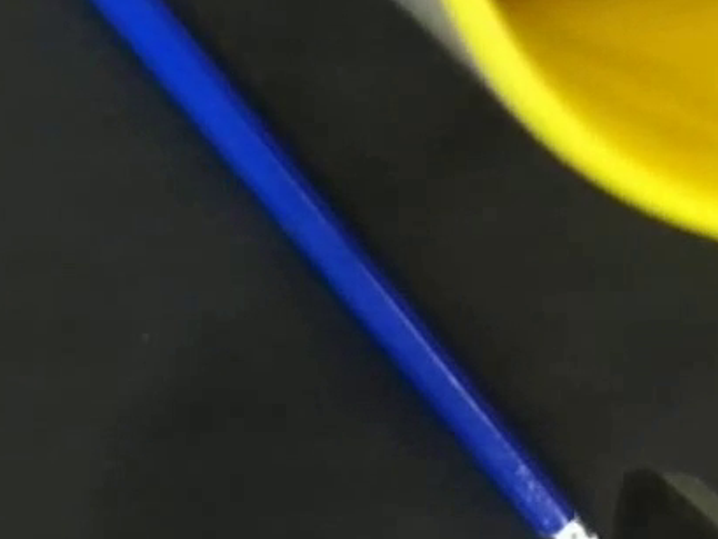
The camera sees the blue pencil near (264, 160) at a depth of 7.4 in.
The camera sees the point at (225, 364) at a depth of 8.2 in.
The camera sees the point at (7, 395) at a depth of 7.9 in.
The camera sees the point at (409, 455) at a depth of 8.8 in.
